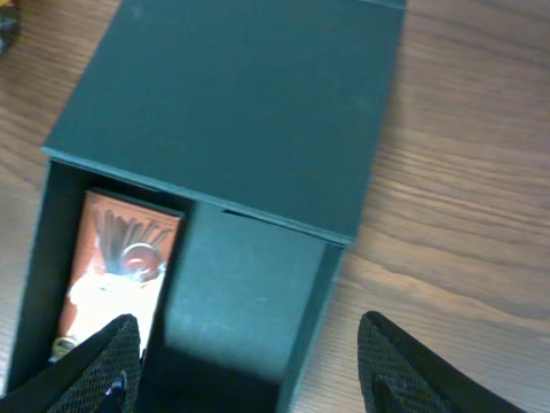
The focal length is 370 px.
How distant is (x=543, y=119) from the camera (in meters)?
0.284

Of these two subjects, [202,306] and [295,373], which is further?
[202,306]

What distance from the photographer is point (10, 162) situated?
30.7 centimetres

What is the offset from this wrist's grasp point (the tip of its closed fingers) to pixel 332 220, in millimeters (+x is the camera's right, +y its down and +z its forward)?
(41, -26, 123)

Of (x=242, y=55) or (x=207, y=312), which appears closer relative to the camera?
(x=242, y=55)

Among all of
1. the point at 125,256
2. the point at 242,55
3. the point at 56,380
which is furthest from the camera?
the point at 125,256

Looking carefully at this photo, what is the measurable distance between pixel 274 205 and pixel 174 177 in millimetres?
62

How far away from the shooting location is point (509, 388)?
1.011 ft

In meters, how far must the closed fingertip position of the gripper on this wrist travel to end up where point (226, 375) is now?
0.253

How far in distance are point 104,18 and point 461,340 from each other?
385 millimetres

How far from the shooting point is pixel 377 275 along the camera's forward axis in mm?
303

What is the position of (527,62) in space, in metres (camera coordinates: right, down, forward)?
(0.180, -0.103, 0.280)

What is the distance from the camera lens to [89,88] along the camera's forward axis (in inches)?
9.16

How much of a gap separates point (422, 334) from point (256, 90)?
0.753 feet

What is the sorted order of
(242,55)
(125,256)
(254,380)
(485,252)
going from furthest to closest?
(254,380) → (485,252) → (125,256) → (242,55)

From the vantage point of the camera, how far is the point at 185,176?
0.219 meters

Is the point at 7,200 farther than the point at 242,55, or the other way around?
the point at 7,200

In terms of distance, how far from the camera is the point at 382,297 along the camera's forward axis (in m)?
0.305

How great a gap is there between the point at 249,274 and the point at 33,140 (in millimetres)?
219

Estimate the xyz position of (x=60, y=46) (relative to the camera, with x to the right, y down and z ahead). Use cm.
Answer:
(-17.9, -13.3, 29.3)

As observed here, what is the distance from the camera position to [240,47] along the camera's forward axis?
0.837ft

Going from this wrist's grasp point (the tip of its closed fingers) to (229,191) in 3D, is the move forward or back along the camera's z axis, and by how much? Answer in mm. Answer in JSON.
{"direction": "forward", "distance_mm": 124}

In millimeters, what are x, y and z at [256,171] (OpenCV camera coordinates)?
(-12, -21, 224)

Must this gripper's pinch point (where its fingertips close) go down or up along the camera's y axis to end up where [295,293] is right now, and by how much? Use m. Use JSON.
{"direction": "down", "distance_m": 0.036}

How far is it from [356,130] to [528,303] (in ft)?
0.646

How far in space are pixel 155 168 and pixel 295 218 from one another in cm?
8.9

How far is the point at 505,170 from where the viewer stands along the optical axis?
0.949 feet
